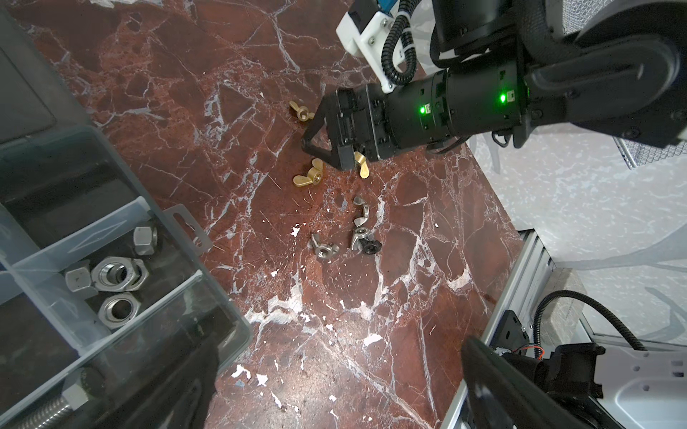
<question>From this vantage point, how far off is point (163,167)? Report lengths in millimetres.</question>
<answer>Around 234 millimetres.</answer>
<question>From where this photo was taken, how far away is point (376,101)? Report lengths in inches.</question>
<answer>Looks like 8.8 inches.</answer>
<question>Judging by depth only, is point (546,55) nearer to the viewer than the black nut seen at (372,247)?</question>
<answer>Yep.</answer>
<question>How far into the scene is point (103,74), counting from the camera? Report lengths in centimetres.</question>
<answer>I'd say 22.8 centimetres.</answer>
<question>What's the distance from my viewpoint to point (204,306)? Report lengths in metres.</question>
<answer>0.225 metres, roughly.</answer>
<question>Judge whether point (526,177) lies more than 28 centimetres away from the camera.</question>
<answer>Yep.</answer>
